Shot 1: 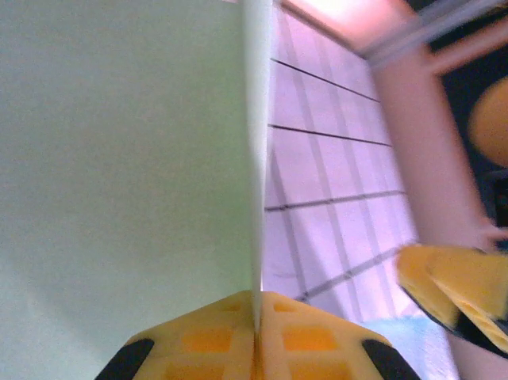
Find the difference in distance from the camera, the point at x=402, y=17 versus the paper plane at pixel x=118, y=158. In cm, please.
41 centimeters.
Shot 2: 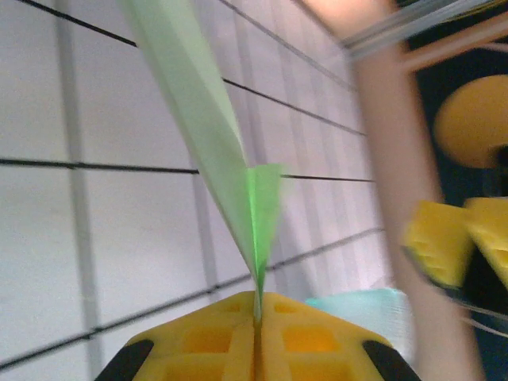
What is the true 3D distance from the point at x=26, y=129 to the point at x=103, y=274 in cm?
9 centimeters.
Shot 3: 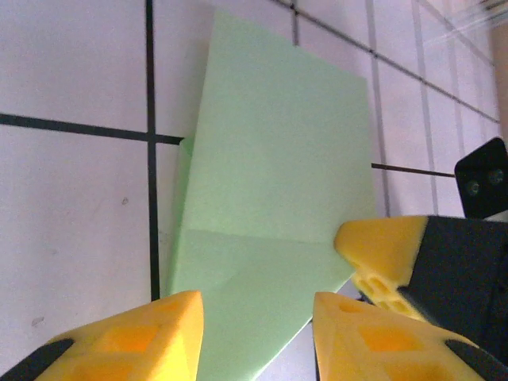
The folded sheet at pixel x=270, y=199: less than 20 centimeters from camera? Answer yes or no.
Yes.
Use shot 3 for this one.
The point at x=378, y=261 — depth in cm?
13 centimeters.
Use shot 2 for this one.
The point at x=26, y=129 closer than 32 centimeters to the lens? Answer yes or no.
Yes.
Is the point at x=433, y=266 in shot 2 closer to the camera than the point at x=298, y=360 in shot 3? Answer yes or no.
No.
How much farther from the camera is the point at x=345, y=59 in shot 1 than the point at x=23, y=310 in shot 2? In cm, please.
44 centimeters.
